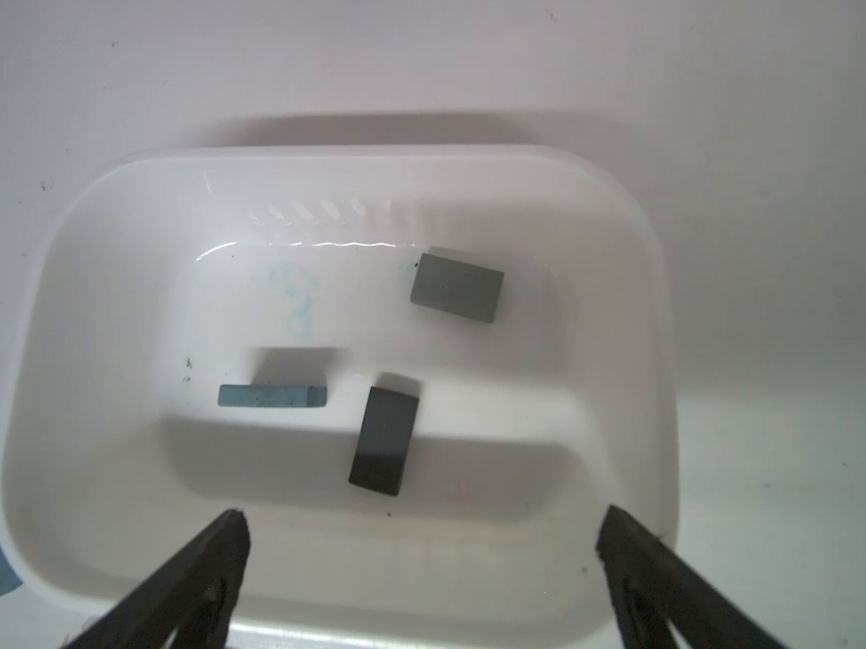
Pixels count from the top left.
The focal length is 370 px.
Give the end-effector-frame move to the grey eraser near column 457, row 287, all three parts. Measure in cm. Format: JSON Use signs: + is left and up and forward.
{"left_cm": -1.8, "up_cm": 1.8, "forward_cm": 11.4}
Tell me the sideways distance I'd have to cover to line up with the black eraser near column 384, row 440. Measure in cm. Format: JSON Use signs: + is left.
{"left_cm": 1.9}
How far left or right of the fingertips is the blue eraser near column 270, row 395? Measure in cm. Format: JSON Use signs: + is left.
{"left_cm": 7.2}
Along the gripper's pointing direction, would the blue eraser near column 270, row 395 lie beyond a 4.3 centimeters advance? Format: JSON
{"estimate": true}
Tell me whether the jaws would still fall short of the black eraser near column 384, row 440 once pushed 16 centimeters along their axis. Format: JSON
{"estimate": false}
